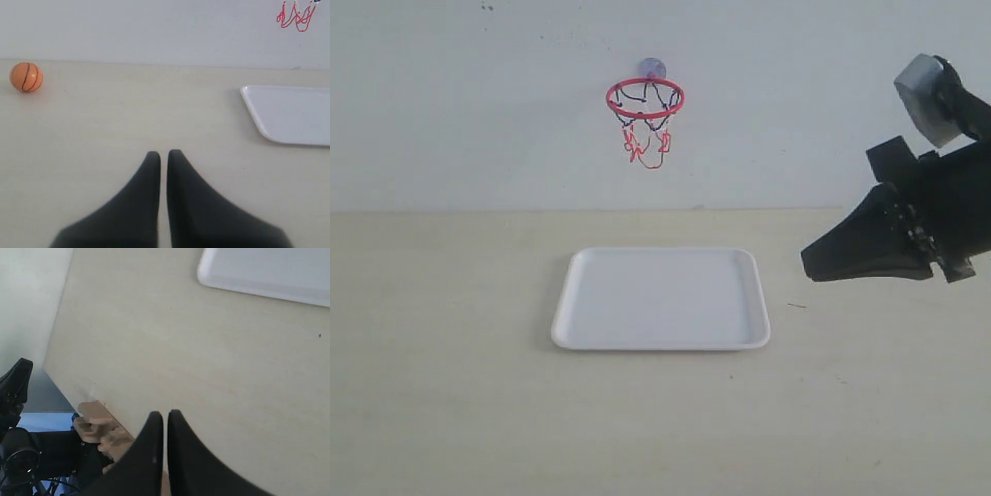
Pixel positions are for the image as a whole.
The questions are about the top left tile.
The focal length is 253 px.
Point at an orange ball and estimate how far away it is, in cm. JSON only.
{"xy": [26, 77], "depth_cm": 49.6}
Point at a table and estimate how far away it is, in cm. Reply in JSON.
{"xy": [128, 118], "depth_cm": 46.9}
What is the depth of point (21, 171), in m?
0.359
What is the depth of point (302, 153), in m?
0.408
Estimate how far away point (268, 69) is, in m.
0.701
